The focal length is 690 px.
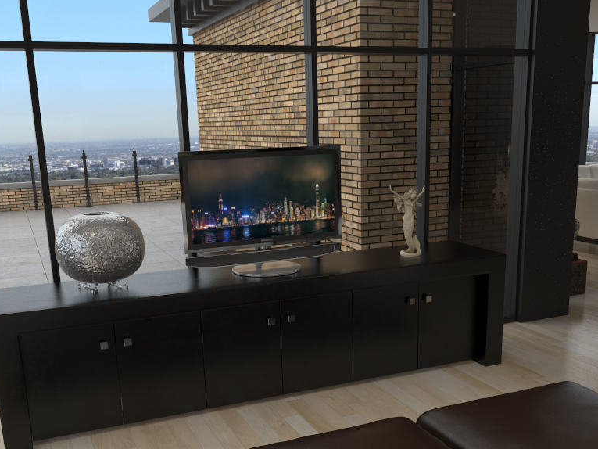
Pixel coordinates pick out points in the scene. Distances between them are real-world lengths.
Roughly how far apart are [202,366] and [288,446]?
1485 millimetres

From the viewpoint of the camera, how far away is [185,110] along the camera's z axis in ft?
13.9

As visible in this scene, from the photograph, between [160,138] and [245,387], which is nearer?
[245,387]

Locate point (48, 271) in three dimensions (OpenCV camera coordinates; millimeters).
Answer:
(-1481, 280, 4078)

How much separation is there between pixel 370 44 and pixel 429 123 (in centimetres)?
67

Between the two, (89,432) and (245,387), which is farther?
(245,387)

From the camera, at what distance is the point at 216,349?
12.4ft

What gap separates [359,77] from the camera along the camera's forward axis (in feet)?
15.5

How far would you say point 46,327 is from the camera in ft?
11.0

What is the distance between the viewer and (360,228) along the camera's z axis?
486 centimetres

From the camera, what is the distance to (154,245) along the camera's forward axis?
4.31 metres

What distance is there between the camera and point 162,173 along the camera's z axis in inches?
168

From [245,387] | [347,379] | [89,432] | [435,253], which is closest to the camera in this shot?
[89,432]

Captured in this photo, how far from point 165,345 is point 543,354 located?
102 inches

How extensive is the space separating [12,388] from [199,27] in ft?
7.62

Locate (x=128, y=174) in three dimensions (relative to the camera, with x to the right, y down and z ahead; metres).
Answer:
(-1.02, -0.29, 4.20)

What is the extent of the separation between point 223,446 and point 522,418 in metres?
1.56

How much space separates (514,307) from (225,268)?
2519 millimetres

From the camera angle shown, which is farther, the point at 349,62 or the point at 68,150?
the point at 349,62

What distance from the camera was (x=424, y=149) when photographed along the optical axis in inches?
194

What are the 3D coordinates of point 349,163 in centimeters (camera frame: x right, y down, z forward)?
(35, -41, 476)

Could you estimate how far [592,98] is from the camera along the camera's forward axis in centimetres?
1064

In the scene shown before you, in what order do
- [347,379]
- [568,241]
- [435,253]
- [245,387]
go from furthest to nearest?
[568,241], [435,253], [347,379], [245,387]
